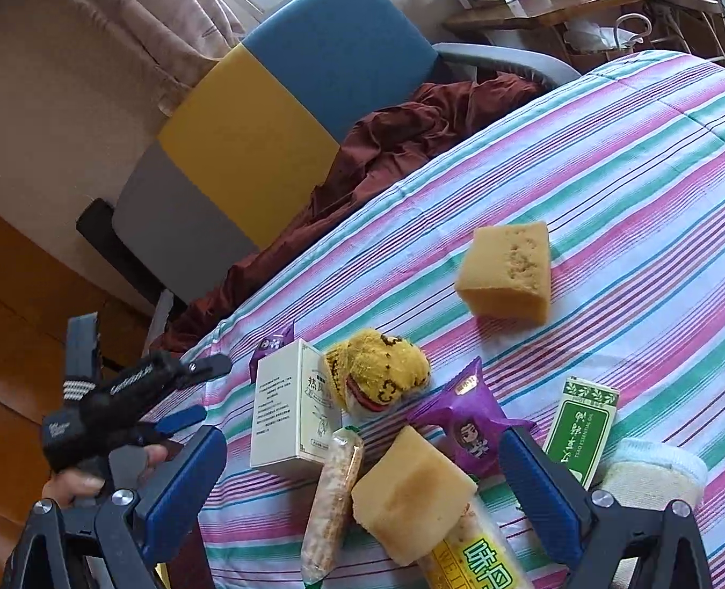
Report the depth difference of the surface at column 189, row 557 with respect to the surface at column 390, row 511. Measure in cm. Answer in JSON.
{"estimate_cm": 9.4}
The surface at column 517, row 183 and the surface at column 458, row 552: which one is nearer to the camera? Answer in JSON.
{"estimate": "surface at column 458, row 552"}
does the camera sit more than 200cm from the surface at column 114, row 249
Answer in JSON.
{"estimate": false}
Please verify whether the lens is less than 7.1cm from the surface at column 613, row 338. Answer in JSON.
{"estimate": false}
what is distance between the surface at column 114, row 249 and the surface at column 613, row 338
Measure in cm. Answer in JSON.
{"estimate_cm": 138.8}
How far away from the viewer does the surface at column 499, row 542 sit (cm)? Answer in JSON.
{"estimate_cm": 12.0}
